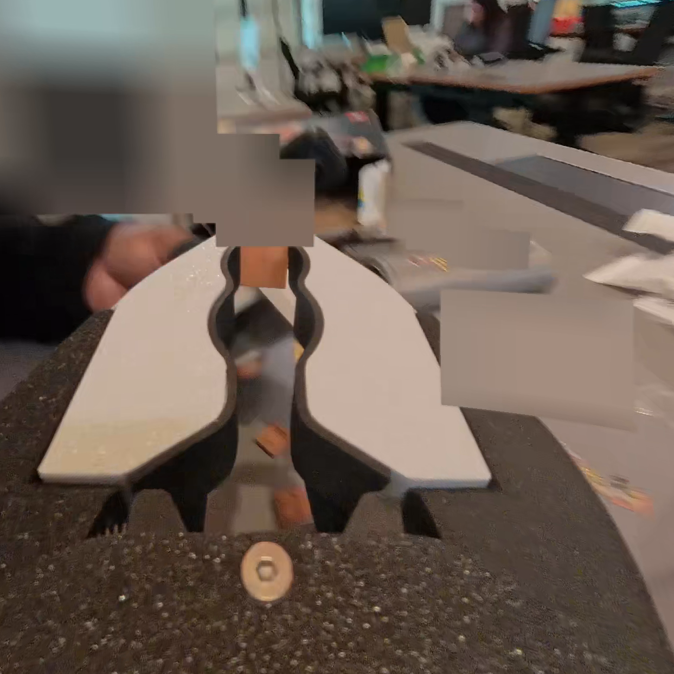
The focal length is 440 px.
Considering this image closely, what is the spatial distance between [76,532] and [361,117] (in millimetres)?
692

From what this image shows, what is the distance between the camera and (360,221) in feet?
1.589

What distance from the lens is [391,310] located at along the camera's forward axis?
0.099m

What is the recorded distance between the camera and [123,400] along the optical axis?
0.072 m

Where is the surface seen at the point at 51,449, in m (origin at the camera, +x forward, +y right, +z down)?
(0.063, -0.043, 0.017)

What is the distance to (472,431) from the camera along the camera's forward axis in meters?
0.078

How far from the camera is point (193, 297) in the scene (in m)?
0.094

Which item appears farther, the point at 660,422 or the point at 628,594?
the point at 660,422

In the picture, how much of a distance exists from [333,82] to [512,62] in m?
1.929

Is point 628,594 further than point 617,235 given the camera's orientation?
No

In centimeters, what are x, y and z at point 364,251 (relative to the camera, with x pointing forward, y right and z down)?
(43.2, 2.4, -8.7)

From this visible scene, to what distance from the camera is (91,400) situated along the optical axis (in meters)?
0.070

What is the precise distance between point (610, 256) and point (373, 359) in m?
0.416

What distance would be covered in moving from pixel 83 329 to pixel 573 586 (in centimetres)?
8.7

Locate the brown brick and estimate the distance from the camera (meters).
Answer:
[262, 268], 0.124 meters

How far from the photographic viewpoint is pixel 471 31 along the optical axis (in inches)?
118.21

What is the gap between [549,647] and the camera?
0.054 m

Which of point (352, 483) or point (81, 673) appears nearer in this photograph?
point (81, 673)
